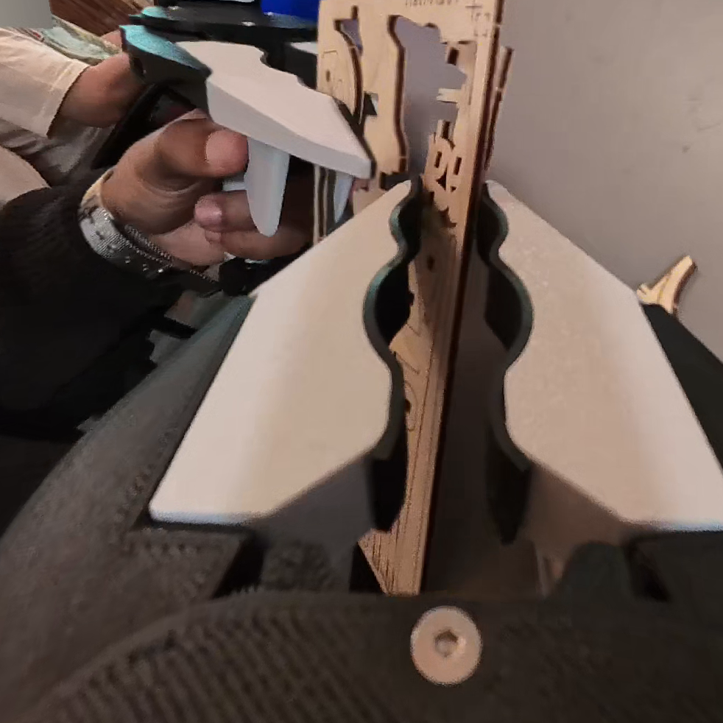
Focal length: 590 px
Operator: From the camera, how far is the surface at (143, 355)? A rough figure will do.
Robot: 17 inches
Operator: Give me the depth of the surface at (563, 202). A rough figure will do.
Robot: 7 inches
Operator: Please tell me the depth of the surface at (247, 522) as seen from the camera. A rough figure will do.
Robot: 3 inches
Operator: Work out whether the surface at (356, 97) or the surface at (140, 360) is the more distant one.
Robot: The surface at (140, 360)
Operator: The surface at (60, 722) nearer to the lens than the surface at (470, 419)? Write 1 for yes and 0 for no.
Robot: 1
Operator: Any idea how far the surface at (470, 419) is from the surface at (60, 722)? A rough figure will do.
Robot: 6 inches
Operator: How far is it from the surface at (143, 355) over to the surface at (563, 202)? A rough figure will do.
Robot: 13 inches
